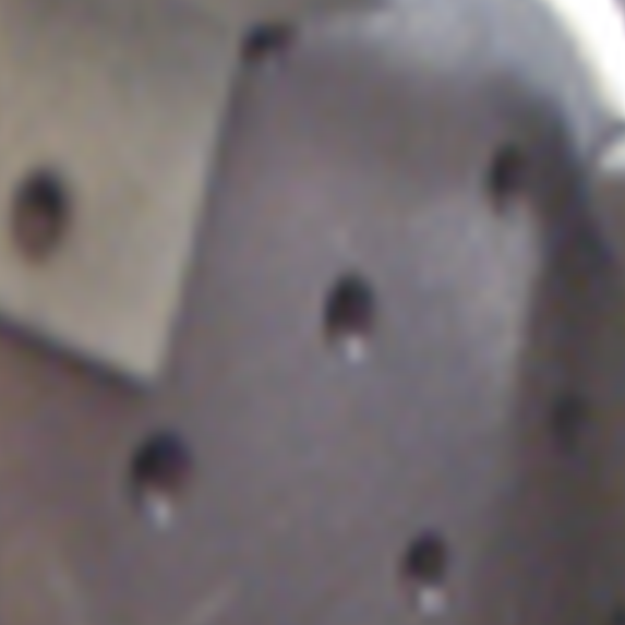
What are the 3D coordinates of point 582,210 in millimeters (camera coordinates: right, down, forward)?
(32, -9, 149)

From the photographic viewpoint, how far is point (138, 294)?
0.375 ft

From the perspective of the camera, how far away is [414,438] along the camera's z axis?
5.38 inches

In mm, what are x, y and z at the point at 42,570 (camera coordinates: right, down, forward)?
(-25, 18, 114)

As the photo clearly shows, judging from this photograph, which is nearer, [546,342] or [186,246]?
[186,246]

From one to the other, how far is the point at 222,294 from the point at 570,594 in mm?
57

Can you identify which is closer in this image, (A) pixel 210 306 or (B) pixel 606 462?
(A) pixel 210 306

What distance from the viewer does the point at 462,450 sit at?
141mm

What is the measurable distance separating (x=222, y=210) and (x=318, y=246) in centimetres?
1.2

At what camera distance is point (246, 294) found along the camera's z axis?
0.407 ft

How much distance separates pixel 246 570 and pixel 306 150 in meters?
0.032

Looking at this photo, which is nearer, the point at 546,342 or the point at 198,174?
the point at 198,174

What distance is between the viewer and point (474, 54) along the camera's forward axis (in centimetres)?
13.8

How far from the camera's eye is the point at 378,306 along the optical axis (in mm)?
133

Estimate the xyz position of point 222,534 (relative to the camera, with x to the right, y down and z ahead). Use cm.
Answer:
(-0.9, 1.7, 12.4)

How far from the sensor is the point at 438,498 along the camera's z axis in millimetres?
139

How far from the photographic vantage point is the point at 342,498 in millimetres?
132

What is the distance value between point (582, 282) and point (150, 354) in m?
0.058

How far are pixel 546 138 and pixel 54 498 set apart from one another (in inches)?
2.58

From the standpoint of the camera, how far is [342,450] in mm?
132
